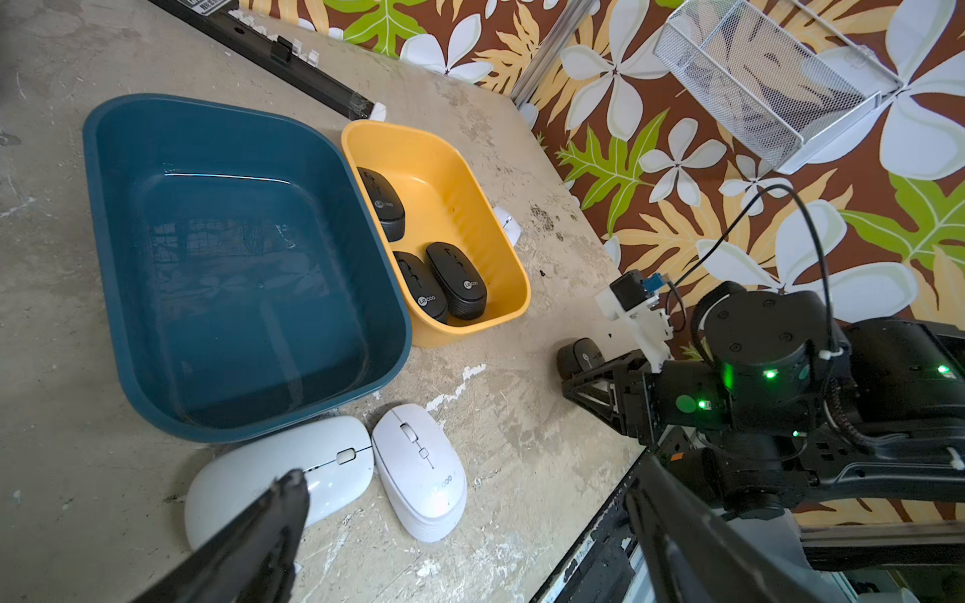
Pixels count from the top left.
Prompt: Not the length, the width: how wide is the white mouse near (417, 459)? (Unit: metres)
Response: Close to 0.060 metres.

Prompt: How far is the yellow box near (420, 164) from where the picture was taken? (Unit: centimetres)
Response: Its depth is about 44.5 centimetres.

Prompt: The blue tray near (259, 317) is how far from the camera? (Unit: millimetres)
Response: I'd estimate 270 millimetres.

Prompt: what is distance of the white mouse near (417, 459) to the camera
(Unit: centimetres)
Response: It's 26.1 centimetres away.

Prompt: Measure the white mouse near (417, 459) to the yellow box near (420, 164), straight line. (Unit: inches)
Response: Best guess: 13.3 inches.

